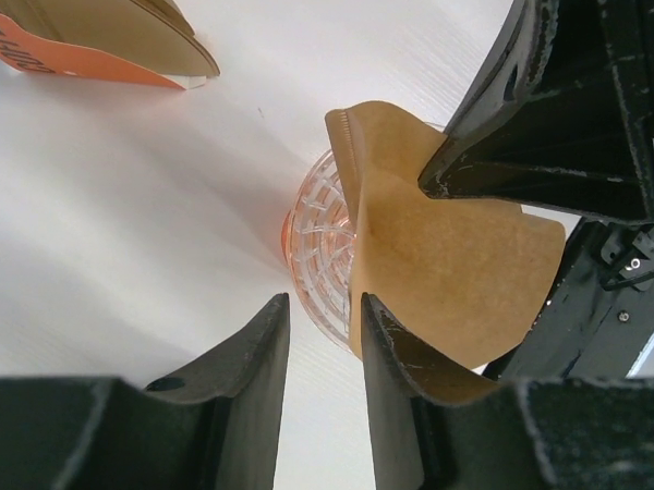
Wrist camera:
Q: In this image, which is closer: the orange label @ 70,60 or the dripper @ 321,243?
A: The dripper.
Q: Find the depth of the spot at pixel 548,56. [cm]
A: 9.1 cm.
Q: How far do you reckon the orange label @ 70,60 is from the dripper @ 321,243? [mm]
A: 242 mm.
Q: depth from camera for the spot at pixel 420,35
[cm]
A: 39.4 cm.
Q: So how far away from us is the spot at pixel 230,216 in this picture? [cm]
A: 37.0 cm.
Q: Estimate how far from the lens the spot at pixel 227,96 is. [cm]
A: 36.8 cm.
